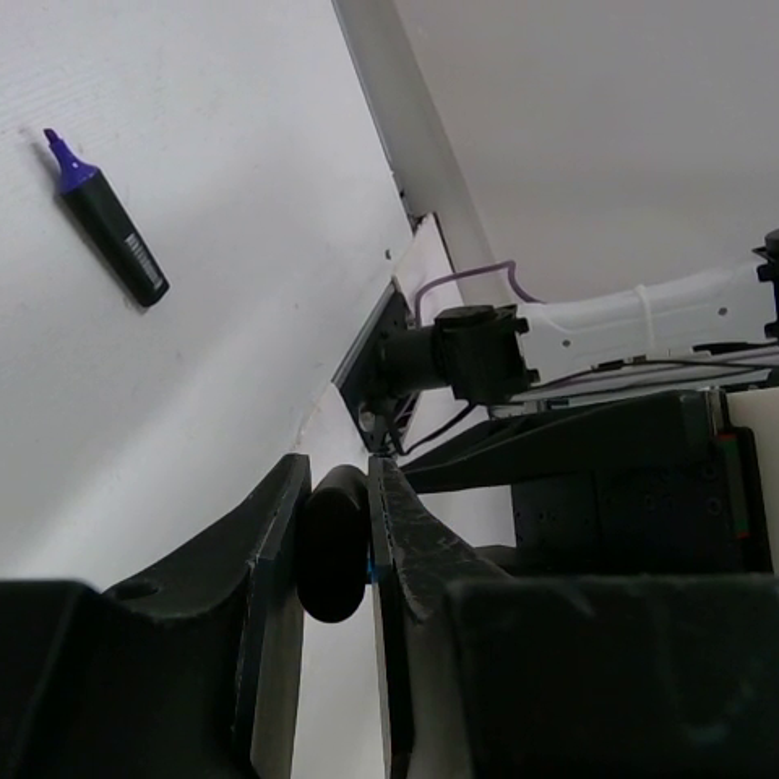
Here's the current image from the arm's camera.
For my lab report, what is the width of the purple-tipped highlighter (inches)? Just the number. 0.9
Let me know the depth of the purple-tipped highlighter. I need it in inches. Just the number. 12.5
